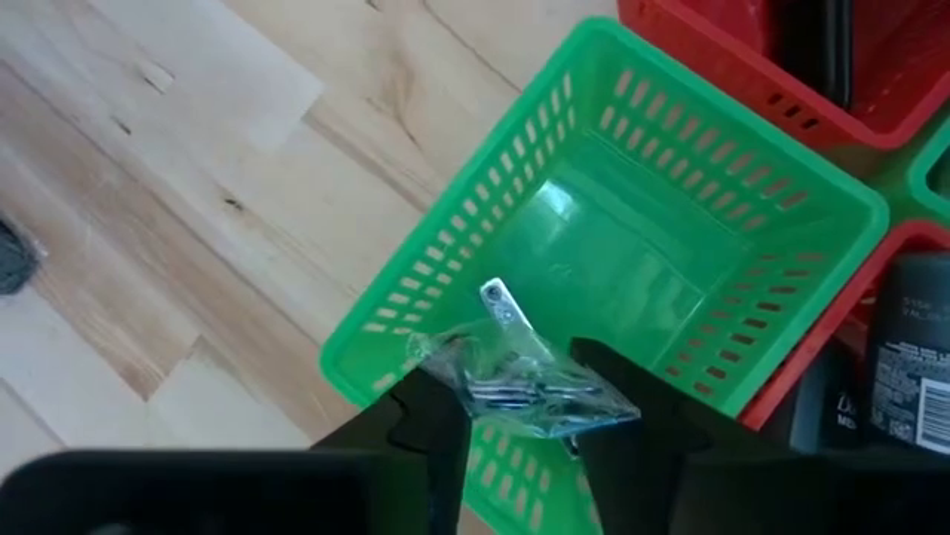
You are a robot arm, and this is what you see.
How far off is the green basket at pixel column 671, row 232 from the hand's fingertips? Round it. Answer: 5 in.
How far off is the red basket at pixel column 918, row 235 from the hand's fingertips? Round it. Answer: 5 in.
